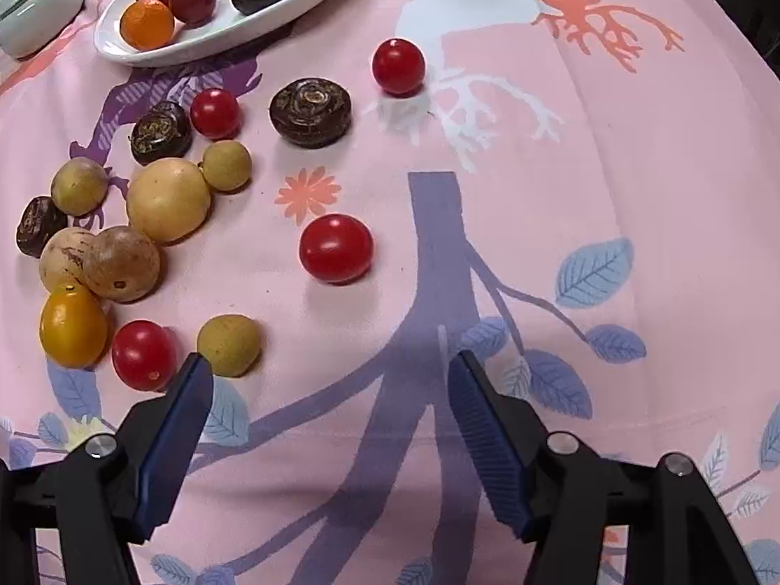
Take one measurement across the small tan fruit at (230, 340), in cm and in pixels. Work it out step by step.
True size ~ 2.7 cm
Endpoints: (212, 318), (252, 367)
Size in pixels = sqrt((252 - 212)**2 + (367 - 318)**2) = 63 px
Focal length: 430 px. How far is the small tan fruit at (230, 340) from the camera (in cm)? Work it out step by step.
Distance = focal length * true size / size in pixels = 430 * 2.7 / 63 = 18.4 cm
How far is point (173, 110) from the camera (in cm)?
24.4
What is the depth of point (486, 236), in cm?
18.4
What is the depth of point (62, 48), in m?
0.382
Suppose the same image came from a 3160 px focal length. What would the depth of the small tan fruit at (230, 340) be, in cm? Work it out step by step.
Distance = focal length * true size / size in pixels = 3160 * 2.7 / 63 = 135.4 cm
